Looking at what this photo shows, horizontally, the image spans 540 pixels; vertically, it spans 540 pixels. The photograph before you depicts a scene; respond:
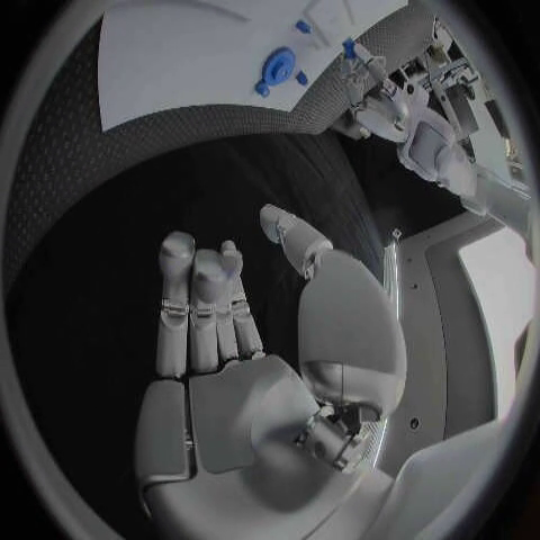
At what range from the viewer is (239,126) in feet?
0.86

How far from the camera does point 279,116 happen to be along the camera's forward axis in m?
0.32

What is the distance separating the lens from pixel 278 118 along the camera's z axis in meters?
0.33

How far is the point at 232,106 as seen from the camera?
199mm

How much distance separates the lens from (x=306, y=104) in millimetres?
324

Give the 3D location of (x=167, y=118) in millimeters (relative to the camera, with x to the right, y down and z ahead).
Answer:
(-131, -160, 137)

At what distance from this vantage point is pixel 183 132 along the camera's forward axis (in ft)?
0.59

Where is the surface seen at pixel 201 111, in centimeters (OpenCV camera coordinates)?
(-9.7, -19.1, 16.9)

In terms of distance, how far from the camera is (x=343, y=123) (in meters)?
1.09

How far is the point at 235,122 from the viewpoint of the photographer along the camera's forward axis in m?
0.24

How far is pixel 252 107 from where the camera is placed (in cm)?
23.2
